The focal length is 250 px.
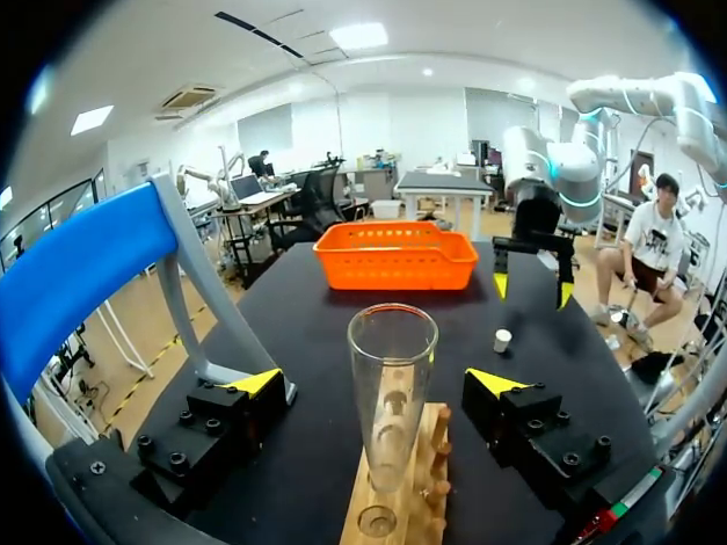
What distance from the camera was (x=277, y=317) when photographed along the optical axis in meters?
0.408

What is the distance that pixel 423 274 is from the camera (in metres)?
0.419

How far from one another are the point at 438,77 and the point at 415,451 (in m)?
5.043

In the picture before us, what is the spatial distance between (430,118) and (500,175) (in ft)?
5.853

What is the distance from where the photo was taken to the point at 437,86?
3755mm

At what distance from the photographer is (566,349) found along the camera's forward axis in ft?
0.850

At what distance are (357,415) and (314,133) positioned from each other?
559.6 centimetres

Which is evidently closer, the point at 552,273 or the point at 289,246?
the point at 552,273

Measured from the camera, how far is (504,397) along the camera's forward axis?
0.064 meters

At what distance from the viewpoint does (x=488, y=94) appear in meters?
3.637

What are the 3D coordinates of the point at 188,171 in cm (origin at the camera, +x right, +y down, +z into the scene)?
(-181.1, -106.6, 191.0)

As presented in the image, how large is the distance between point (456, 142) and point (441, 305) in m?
5.057

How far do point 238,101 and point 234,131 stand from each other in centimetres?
210.5

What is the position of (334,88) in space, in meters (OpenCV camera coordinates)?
(-0.615, -3.702, 3.914)

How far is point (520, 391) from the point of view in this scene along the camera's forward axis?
0.213 ft

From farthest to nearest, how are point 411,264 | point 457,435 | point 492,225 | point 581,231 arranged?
point 492,225 > point 581,231 > point 411,264 > point 457,435

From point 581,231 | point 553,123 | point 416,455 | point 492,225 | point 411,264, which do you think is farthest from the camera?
point 553,123

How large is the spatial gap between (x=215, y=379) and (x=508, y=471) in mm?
366

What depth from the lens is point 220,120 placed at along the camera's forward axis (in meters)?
4.113

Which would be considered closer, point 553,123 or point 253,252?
point 253,252

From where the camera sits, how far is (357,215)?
81.35 inches

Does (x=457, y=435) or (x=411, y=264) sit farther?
(x=411, y=264)

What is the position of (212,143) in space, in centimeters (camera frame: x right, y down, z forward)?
(-358.5, -309.9, 444.4)
